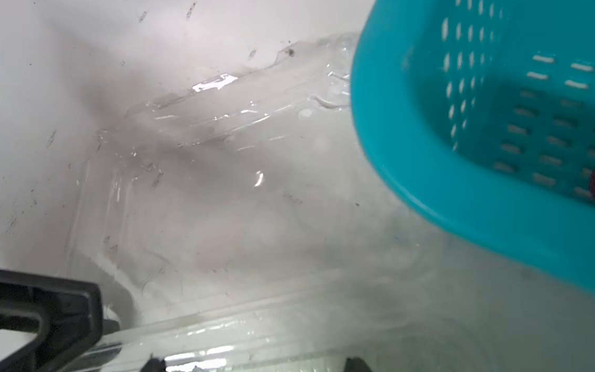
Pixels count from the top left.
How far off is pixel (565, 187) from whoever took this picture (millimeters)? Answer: 165mm
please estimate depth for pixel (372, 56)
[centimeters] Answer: 8.4cm
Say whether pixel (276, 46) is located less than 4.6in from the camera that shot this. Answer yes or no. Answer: no
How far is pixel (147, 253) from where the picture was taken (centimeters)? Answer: 19.4cm
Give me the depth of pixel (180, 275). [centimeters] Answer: 18.7cm
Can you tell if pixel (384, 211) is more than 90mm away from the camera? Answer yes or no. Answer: yes
